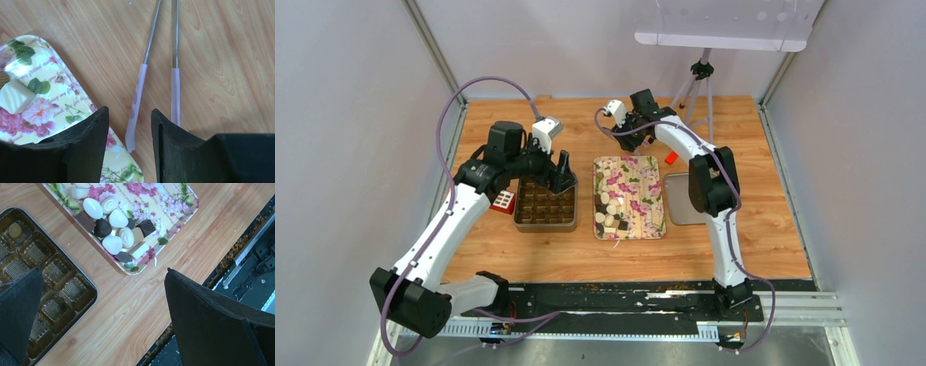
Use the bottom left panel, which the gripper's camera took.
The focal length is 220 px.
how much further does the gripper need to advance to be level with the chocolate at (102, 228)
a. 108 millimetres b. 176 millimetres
b
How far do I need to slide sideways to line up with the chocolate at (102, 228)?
4 millimetres left
